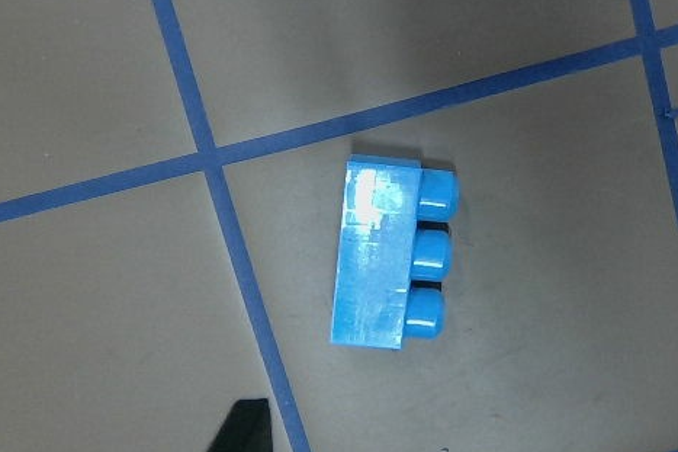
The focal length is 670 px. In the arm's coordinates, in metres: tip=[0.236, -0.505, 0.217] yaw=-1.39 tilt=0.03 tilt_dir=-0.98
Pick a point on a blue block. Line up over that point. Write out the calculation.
Blue block: pixel (391, 194)
Where the gripper would land: (445, 245)
Offset right in the picture ≈ -0.026 m
Offset up in the picture ≈ 0.028 m
Picture right, in the arm's axes = (cos(yaw), sin(yaw)) = (cos(-1.39), sin(-1.39)) = (0.180, -0.984)
Picture up, in the arm's axes = (-sin(yaw), cos(yaw)) = (0.984, 0.180)
Move = offset right × picture right + offset up × picture up = -0.026 × (0.180, -0.984) + 0.028 × (0.984, 0.180) = (0.023, 0.031) m
Target = tip + move = (0.236, -0.505) + (0.023, 0.031) = (0.259, -0.474) m
Length of the move = √(0.023² + 0.031²) = 0.039 m
Already lined up (within 0.02 m)? 0.039 ≥ 0.02, so no
